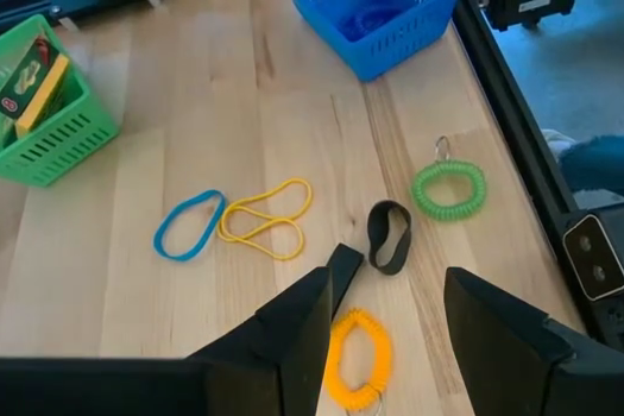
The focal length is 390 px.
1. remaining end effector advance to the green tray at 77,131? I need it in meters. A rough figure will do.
0.25
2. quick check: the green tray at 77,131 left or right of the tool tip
left
